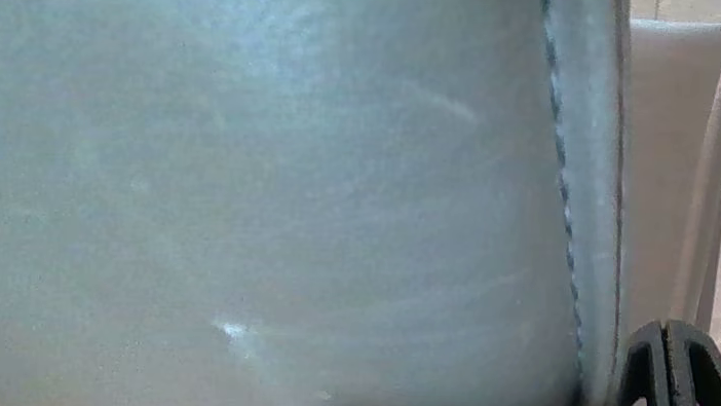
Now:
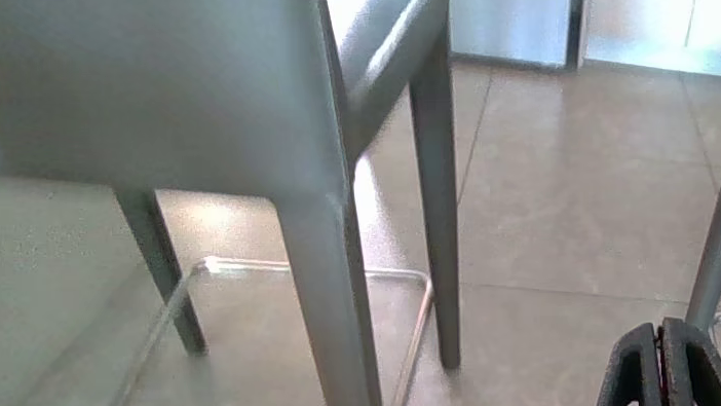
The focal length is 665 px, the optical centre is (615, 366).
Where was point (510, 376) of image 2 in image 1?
[720, 276]
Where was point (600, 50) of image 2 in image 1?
out of view
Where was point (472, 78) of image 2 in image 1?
out of view
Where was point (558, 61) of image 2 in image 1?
out of view
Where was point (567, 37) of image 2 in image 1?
out of view
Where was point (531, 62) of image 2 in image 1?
out of view
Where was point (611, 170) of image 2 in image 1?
out of view
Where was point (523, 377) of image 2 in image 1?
out of view
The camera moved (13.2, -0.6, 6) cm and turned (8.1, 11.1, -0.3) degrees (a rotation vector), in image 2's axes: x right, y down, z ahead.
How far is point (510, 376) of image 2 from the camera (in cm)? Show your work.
Match in image 1: (720, 276)
Lens distortion: small
Without the rotation = (720, 276) rotated by (-8.1, -11.1, 0.3) degrees = (590, 372)
Parallax in x = 590 - 510 = 80 px
Pixels from centre = 590 - 615 = -25 px
Depth = (focal length × move right - pixels from centre × move ahead) / parallax = (665 × 13.2 - (-25) × 6) / 80 = (8778 - (-150)) / 80 = 8928 / 80 = 111.6 cm
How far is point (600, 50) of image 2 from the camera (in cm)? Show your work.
Match in image 1: out of view, so can't triangulate
Depth by eye ≈ 218.4 cm
